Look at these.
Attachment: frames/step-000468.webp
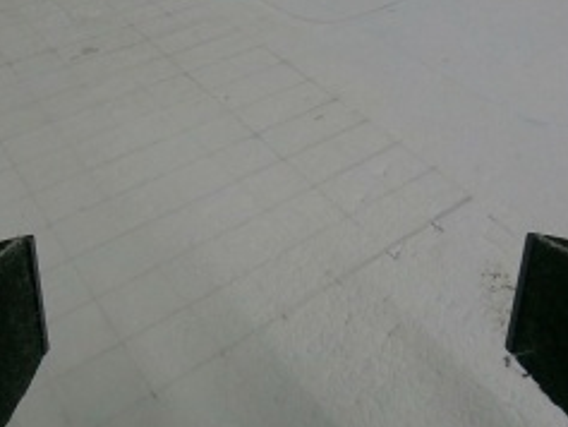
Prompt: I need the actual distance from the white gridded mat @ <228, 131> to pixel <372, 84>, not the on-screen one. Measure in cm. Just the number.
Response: 7.9

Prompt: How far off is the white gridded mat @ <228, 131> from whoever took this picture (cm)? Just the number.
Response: 23.0

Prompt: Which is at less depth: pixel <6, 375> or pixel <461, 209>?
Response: pixel <6, 375>

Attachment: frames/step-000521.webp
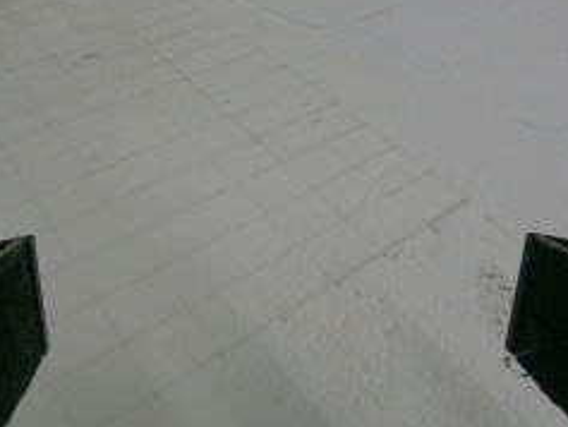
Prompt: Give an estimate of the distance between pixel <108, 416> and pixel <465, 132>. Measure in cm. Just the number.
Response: 19.2

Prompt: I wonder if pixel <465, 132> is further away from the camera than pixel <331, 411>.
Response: Yes.

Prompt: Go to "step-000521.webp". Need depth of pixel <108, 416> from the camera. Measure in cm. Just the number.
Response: 14.0

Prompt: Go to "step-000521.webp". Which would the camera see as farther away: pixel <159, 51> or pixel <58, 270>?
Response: pixel <159, 51>

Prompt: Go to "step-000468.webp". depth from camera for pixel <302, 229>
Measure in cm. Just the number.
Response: 19.3

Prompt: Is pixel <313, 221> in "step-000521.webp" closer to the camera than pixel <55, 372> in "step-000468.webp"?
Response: No.

